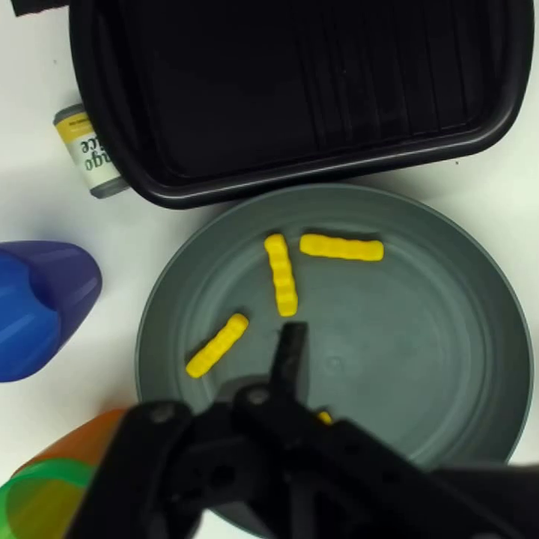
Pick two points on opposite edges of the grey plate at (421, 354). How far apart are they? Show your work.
Real size ≈ 23.2 cm
Opposite edges: (164, 272), (530, 359)
Apparent size = √((530 − 164)² + (359 − 272)²) = 376 px
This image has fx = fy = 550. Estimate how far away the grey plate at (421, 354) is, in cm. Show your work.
Depth = focal length × real size ÷ apparent size = 550 × 23.2 ÷ 376 = 33.9 cm
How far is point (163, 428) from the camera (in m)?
0.103
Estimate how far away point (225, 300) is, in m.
0.365
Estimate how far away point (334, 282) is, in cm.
36.3
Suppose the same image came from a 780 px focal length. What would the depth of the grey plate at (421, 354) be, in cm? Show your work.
Depth = focal length × real size ÷ apparent size = 780 × 23.2 ÷ 376 = 48.1 cm
